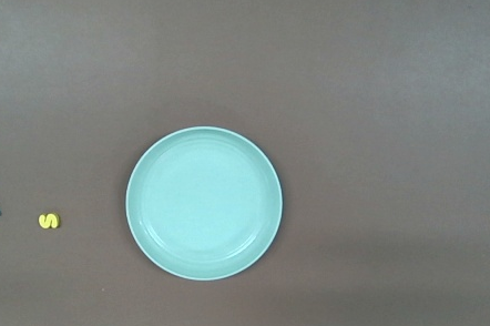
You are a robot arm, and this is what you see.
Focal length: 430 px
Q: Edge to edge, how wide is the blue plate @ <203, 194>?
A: 197 millimetres
